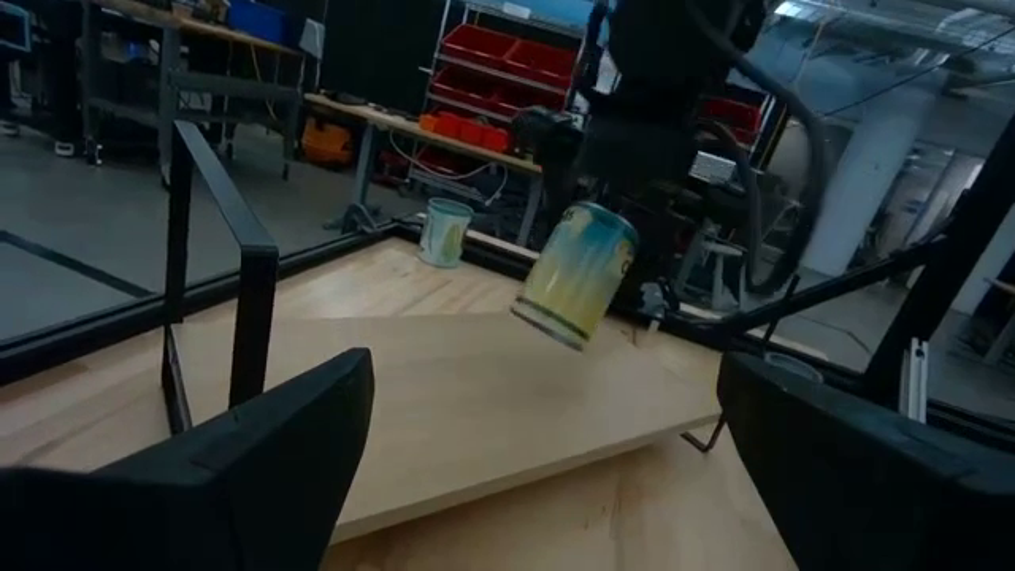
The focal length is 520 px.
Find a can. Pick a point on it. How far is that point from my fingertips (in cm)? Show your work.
Where the fingertips would meet: at (558, 380), depth ≈ 11.0 cm
Can: at (568, 291), depth ≈ 37.3 cm
Forward = object depth - fingertip depth = 37.3 - 11.0 = 26.3 cm
Right of the fingertips ≈ 3.2 cm
Down from the fingertips ≈ -1.9 cm
Distance = sqrt(forward^2 + right^2 + down^2) = sqrt(26.3^2 + 3.2^2 + (-1.9)^2) = 26.6 cm
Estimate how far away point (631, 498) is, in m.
0.39
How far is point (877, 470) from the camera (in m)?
0.07
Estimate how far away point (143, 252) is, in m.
2.73
